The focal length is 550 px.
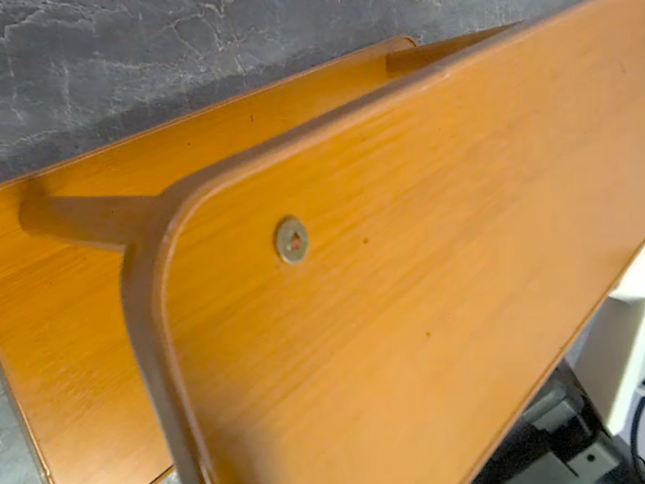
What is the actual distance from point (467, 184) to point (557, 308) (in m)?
0.065

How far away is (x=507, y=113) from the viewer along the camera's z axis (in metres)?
0.161

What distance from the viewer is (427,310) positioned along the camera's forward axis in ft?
0.445

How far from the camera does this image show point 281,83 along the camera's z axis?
10.82 inches

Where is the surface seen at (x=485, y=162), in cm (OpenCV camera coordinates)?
(4.0, -2.0, 15.4)

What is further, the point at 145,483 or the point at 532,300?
the point at 145,483

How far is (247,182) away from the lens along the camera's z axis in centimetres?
9.3

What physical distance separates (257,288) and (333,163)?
0.028 m

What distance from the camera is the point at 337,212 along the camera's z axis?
0.110 meters

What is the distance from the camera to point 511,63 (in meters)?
0.162

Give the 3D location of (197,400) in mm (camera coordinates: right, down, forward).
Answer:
(-20, 24, 87)

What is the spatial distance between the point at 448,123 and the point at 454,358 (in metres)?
0.054

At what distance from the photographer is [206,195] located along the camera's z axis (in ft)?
0.284

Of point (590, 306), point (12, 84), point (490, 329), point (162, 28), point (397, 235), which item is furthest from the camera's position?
point (162, 28)

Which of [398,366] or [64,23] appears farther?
[64,23]

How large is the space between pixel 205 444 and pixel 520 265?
114 mm

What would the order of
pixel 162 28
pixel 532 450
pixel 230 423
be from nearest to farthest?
pixel 230 423, pixel 162 28, pixel 532 450

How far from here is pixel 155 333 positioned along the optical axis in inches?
3.21

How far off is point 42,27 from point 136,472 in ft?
0.570

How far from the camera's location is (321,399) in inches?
4.26

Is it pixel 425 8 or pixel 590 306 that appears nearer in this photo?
pixel 590 306

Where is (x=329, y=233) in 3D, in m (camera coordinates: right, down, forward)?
(0.001, -0.002, 0.109)

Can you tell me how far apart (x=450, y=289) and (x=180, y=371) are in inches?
3.12
